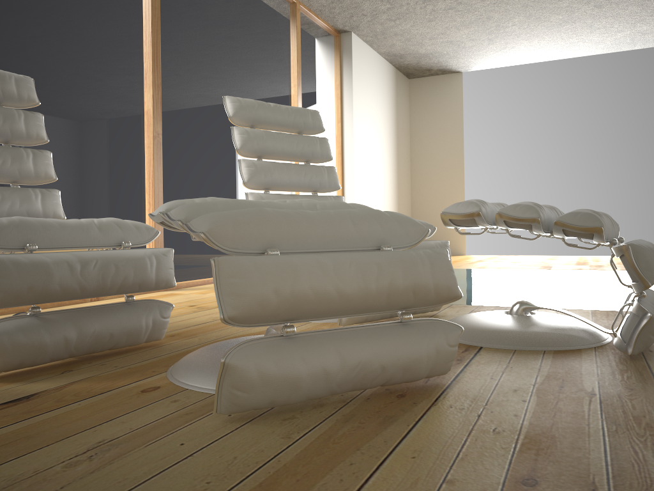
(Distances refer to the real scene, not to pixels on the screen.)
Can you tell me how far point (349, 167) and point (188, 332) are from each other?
4.18 m

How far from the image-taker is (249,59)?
441 cm

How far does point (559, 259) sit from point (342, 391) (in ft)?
18.8

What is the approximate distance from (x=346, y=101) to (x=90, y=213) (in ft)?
11.8

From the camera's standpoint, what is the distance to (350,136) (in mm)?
5975

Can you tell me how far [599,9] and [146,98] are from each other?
448 cm

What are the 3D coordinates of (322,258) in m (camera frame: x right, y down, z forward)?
(-0.01, 0.06, 1.11)

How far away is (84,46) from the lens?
296 centimetres

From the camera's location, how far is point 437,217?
7.72m

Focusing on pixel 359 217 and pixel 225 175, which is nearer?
pixel 359 217

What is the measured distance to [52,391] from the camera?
1.25m

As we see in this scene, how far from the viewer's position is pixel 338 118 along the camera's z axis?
5.98 meters

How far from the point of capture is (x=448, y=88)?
25.1 ft

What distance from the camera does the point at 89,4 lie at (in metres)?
2.99

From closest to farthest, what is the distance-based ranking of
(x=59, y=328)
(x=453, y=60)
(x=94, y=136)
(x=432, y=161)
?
(x=59, y=328) → (x=94, y=136) → (x=453, y=60) → (x=432, y=161)

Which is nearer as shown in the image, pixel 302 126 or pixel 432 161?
pixel 302 126

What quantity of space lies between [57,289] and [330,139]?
4557mm

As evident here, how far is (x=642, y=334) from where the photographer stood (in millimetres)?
1438

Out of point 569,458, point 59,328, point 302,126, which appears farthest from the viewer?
point 302,126

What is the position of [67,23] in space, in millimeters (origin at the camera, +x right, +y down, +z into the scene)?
(-1311, -1035, 2860)

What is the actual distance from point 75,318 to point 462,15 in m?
5.10

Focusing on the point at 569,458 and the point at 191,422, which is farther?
the point at 191,422

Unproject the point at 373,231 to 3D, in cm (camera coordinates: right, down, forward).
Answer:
(11, 1, 128)
